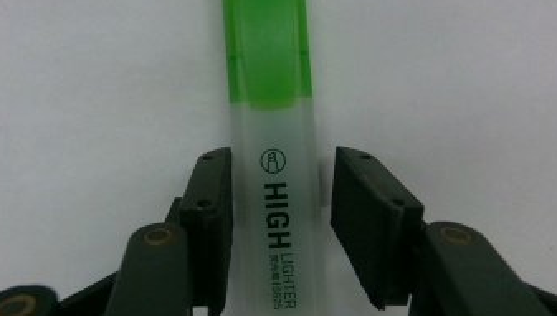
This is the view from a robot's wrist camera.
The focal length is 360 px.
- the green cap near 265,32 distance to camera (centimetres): 10.8
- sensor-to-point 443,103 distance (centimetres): 12.4
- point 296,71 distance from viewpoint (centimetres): 11.0
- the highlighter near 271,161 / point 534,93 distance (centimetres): 9.5
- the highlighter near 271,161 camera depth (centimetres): 9.7
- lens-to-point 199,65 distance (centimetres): 11.7
